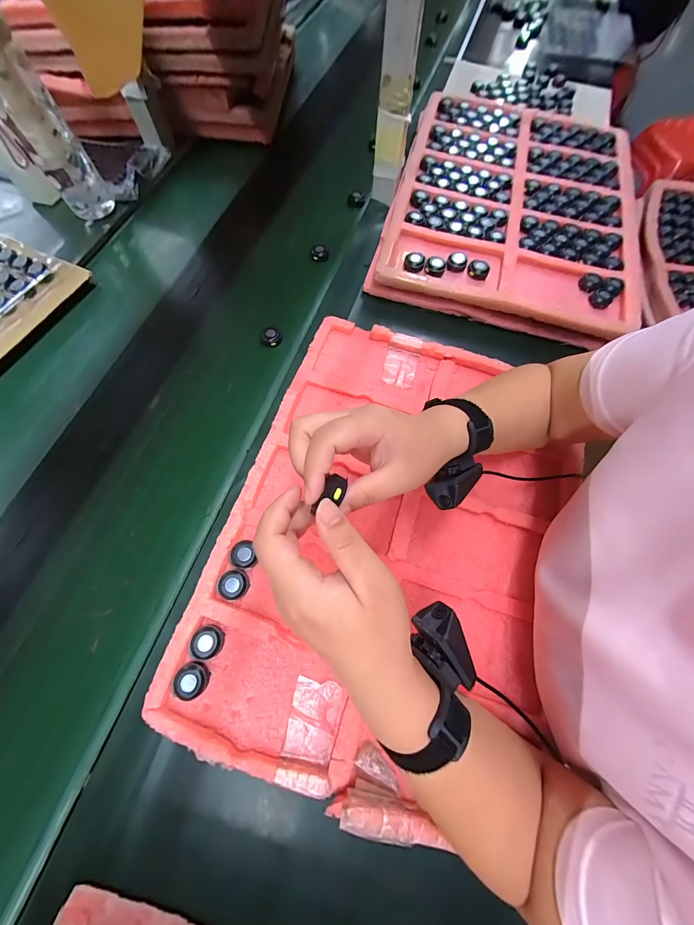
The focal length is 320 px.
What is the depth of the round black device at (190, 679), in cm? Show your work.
Endpoints: (191, 662), (191, 700)
Real size ≈ 3.6 cm
Size in pixels = 700 − 662 = 38 px
Depth = focal length × real size ÷ size in pixels = 320 × 3.6 ÷ 38 = 30.3 cm
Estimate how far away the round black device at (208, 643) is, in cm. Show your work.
Endpoints: (206, 625), (206, 660)
Real size ≈ 3.4 cm
Size in pixels = 660 − 625 = 35 px
Depth = focal length × real size ÷ size in pixels = 320 × 3.4 ÷ 35 = 31.1 cm
